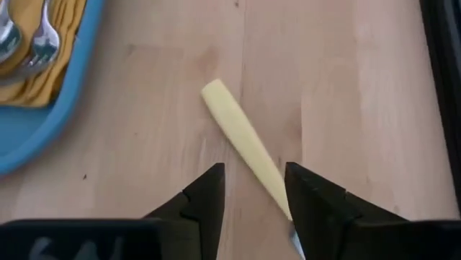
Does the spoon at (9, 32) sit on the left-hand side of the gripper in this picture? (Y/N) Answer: Y
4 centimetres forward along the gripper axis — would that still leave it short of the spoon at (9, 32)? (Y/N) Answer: Y
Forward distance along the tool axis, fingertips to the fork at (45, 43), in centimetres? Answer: around 8.0 centimetres
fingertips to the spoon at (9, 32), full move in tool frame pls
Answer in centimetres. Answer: left by 16.9 centimetres, up by 6.4 centimetres, forward by 8.1 centimetres
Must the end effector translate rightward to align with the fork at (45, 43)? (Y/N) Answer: N
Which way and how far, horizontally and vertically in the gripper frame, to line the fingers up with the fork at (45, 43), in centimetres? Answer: left by 14.4 centimetres, up by 5.7 centimetres
